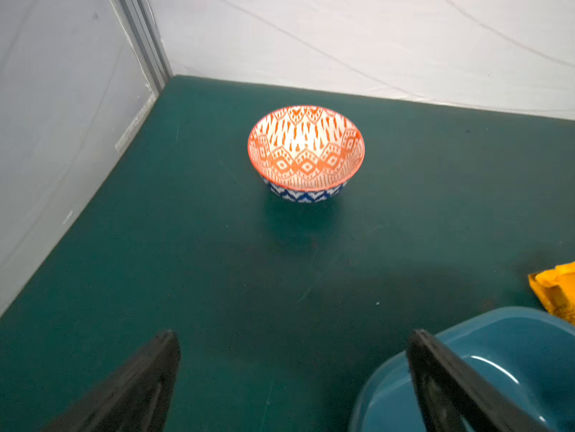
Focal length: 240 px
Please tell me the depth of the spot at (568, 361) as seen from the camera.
Close to 14.2 centimetres.
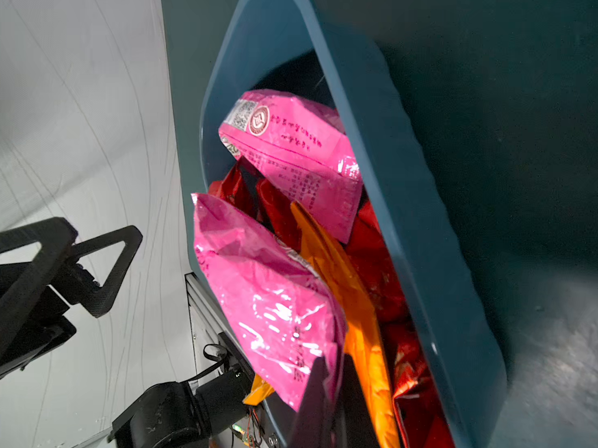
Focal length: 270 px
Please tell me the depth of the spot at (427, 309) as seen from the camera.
Close to 9.0 centimetres.
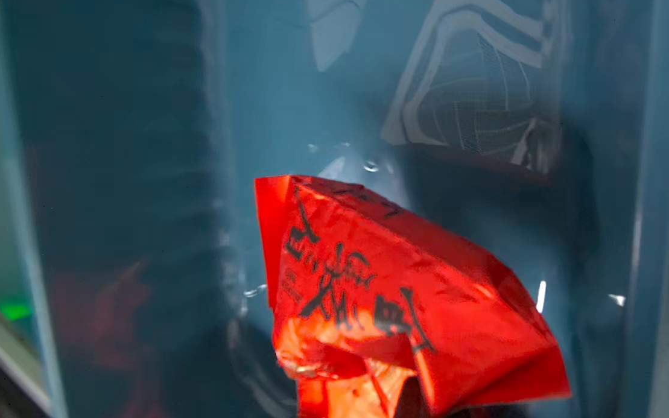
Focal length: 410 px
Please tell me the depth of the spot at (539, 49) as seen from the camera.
Close to 11.6 centimetres.
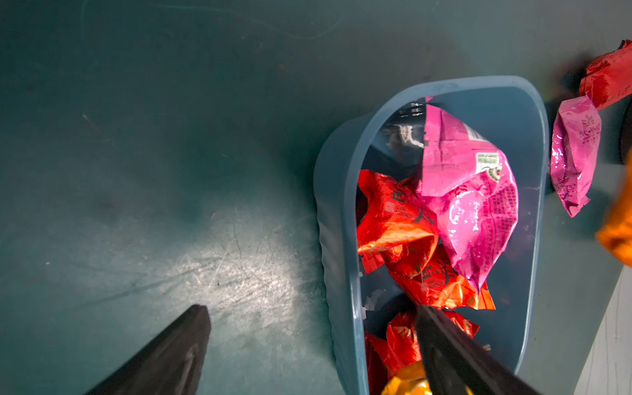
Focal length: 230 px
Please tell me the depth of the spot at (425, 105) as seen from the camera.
Close to 13.7 centimetres.
